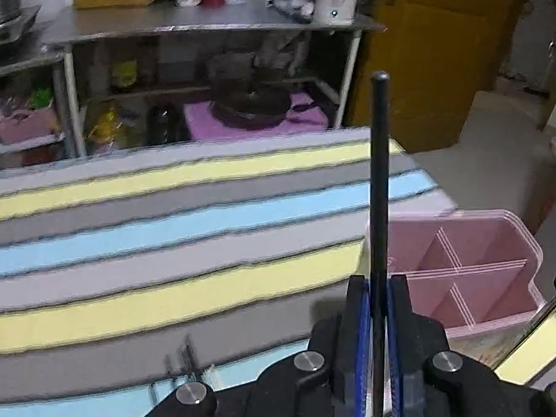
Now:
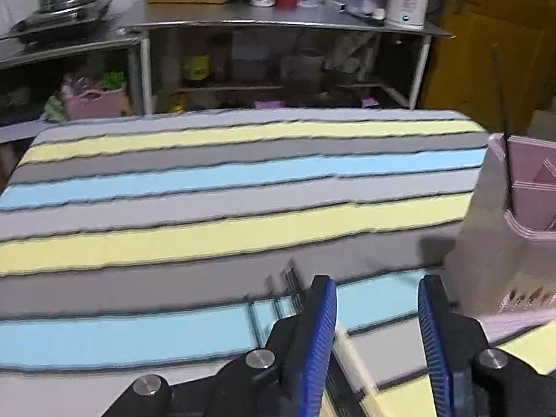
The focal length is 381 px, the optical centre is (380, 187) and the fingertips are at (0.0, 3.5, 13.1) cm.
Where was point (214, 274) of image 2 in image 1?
[120, 354]
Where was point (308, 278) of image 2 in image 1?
[201, 355]
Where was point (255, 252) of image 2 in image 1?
[154, 329]
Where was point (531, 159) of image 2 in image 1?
[417, 239]
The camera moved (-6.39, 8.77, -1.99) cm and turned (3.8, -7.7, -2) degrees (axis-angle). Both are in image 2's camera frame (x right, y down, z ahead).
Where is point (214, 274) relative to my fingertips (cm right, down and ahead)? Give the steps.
Match in image 1: (120, 354)
Lens distortion: too large to triangulate
Depth: about 30.1 cm
Right of the camera: about -14.3 cm
Down from the camera: about 7.5 cm
From the fingertips = (right, down, depth) - fingertips = (-14.3, 7.5, 30.1) - (0.0, 3.5, 13.1) = (-14.3, 4.0, 17.0) cm
Would closing now pinch that exact spot? no
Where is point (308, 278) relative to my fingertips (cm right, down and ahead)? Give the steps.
Match in image 1: (201, 355)
Lens distortion: too large to triangulate
Depth: about 32.2 cm
Right of the camera: about -6.3 cm
Down from the camera: about 7.9 cm
From the fingertips = (right, down, depth) - fingertips = (-6.3, 7.9, 32.2) - (0.0, 3.5, 13.1) = (-6.3, 4.4, 19.1) cm
Would closing now pinch that exact spot? no
